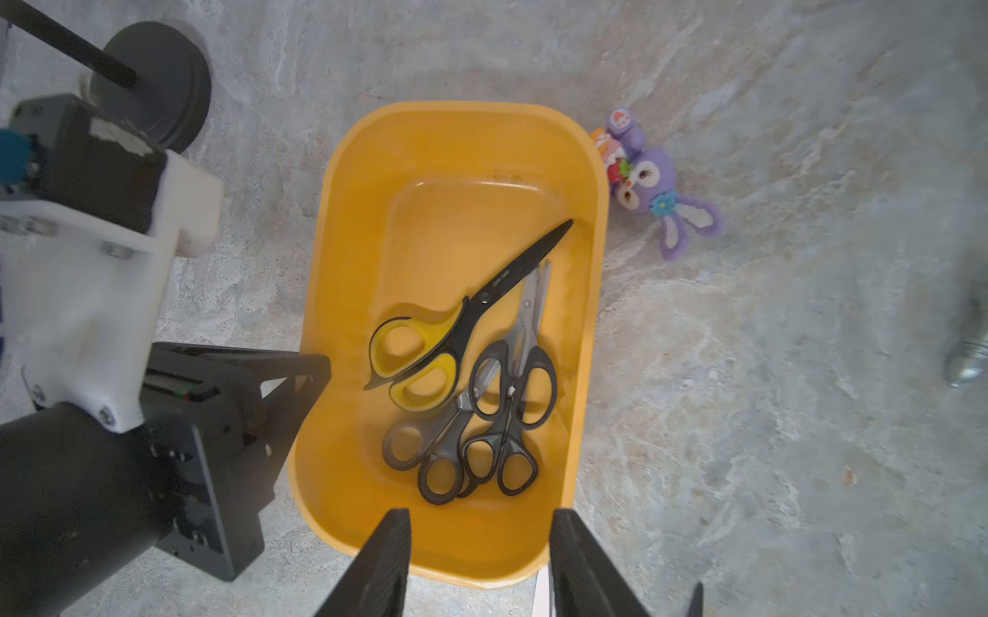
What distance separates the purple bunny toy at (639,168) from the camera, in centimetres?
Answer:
21.3 centimetres.
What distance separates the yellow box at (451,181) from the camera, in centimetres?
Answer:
26.3 centimetres.
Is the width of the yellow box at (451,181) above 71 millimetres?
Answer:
Yes.
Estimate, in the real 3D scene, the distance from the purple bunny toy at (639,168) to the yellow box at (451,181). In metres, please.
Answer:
0.131 metres.
